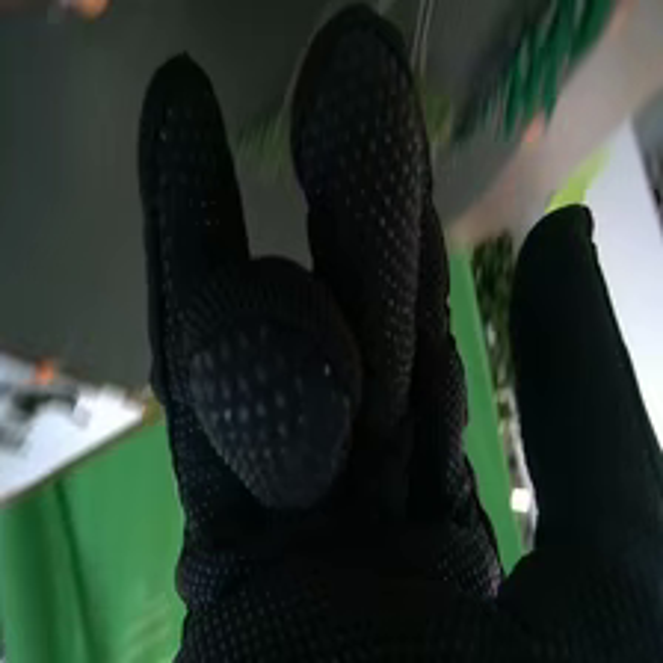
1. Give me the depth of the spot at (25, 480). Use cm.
around 35.4 centimetres
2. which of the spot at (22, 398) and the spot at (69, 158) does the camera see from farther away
the spot at (22, 398)
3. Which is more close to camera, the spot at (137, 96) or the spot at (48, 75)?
the spot at (48, 75)
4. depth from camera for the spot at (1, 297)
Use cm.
around 16.9 centimetres
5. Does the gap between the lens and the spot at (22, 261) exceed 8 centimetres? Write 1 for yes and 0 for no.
1
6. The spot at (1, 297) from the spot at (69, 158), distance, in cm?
around 7.0 centimetres
